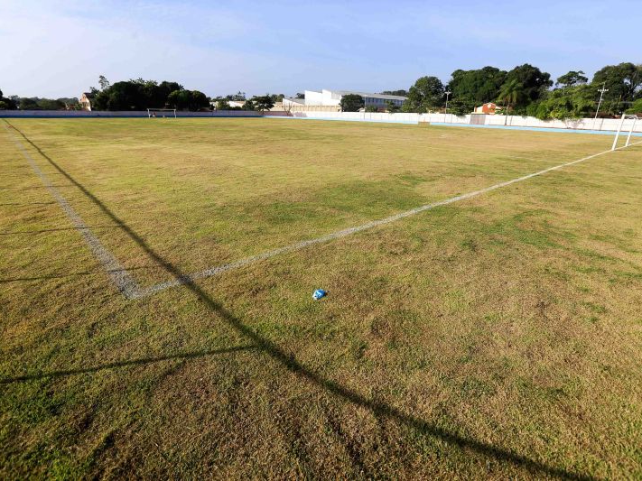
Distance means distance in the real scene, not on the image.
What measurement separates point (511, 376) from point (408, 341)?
0.87 metres

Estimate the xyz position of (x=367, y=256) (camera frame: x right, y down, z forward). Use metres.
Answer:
(0.68, 0.23, 5.05)

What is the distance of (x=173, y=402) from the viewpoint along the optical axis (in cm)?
258

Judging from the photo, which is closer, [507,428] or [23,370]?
[507,428]

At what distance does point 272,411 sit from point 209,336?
3.57ft

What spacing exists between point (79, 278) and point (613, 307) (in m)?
6.21

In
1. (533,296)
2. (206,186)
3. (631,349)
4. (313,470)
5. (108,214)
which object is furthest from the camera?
(206,186)

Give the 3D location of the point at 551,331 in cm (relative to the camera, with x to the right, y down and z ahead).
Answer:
(226, 89, 339)

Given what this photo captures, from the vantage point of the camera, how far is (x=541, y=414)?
2.47m

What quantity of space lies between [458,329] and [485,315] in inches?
18.1

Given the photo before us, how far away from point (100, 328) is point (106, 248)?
2.28 metres

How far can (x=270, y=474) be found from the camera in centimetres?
211

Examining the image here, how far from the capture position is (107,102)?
235 feet

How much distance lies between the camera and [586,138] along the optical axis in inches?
1253

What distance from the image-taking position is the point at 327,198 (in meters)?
8.19

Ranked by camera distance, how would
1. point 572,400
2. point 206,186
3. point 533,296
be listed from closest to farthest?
point 572,400
point 533,296
point 206,186

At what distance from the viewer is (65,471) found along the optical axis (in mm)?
2129

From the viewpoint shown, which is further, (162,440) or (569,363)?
(569,363)

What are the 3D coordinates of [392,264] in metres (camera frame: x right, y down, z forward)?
(0.98, 0.33, 4.79)

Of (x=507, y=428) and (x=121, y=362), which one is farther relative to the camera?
(x=121, y=362)

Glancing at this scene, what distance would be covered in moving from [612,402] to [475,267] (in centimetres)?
234

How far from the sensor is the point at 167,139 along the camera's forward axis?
22575mm

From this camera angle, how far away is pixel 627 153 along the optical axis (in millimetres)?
19294
